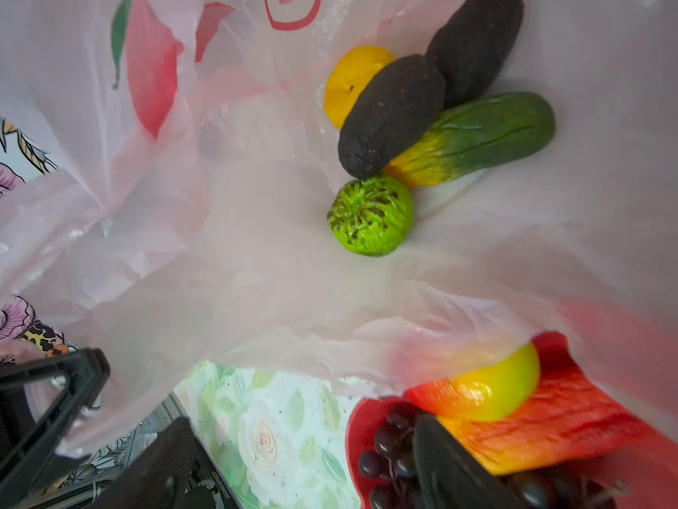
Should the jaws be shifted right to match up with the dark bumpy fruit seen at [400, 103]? yes
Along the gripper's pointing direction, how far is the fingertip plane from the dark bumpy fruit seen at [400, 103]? The dark bumpy fruit seen at [400, 103] is 161 mm ahead.
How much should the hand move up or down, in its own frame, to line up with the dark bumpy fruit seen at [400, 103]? The TCP, moving up or down in gripper coordinates to center on the dark bumpy fruit seen at [400, 103], needs to go 93 mm up.
